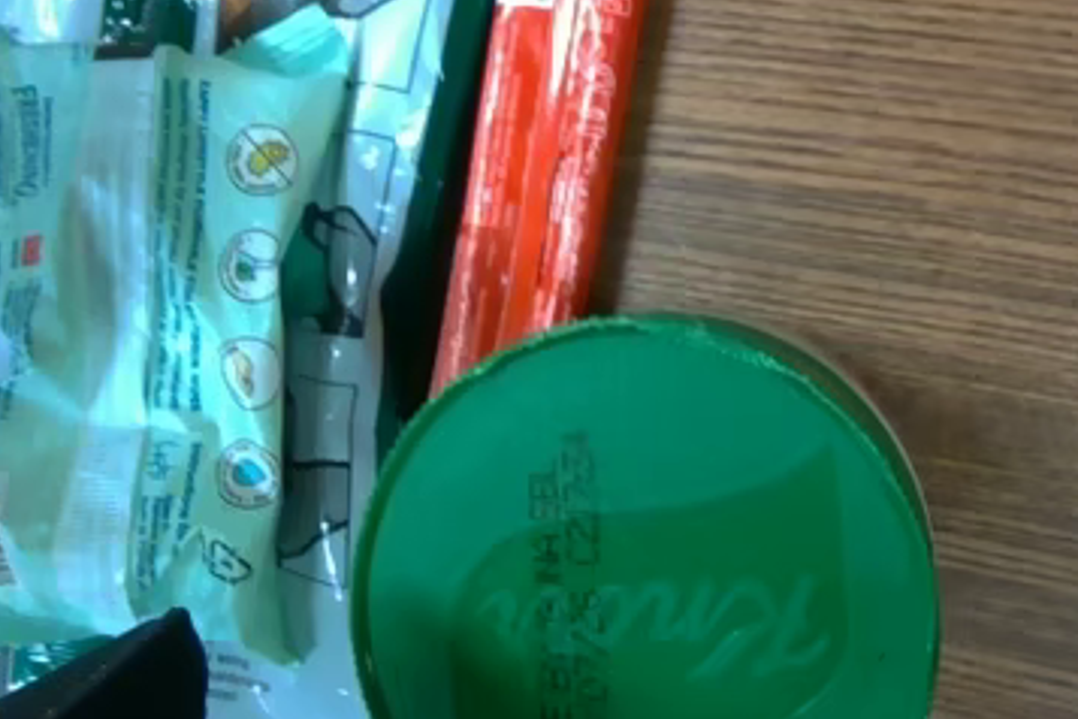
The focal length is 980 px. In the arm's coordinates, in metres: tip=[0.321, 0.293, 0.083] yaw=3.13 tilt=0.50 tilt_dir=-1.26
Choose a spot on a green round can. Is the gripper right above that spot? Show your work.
Green round can: at (647, 599)
Going straight down, the gripper lands at: (690, 641)
Error right in the picture ≈ -0.005 m
Error up in the picture ≈ 0.005 m
Picture right, in the arm's axes = (cos(yaw), sin(yaw)) = (cos(3.13), sin(3.13)) = (-1.000, 0.012)
Picture up, in the arm's axes = (-sin(yaw), cos(yaw)) = (-0.012, -1.000)
Move = error right * picture right + error up * picture up = -0.005 * (-1.000, 0.012) + 0.005 * (-0.012, -1.000) = (0.005, -0.005) m
Target = tip + move = (0.321, 0.293) + (0.005, -0.005) = (0.326, 0.288) m
Distance to move = sqrt(0.005^2 + (-0.005)^2) = 0.007 m
Lined up (within 0.02 m)? 0.007 < 0.02, so yes
